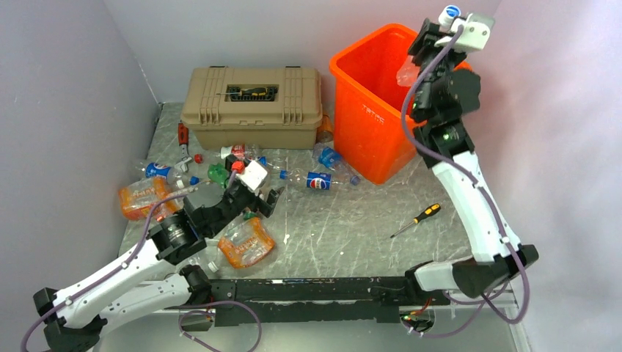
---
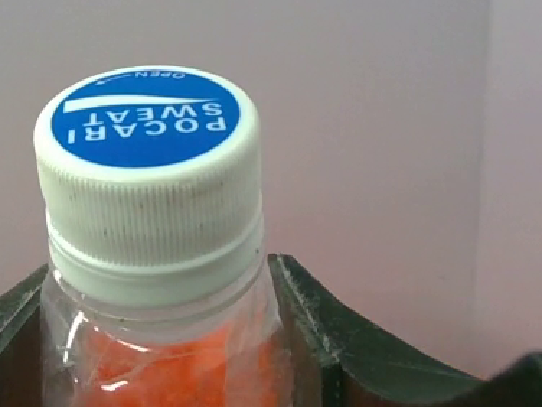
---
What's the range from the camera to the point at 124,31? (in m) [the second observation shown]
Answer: 0.471 m.
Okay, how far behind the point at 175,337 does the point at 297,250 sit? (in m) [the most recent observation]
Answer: 0.480 m.
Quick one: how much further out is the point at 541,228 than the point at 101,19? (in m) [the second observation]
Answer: 0.079 m.
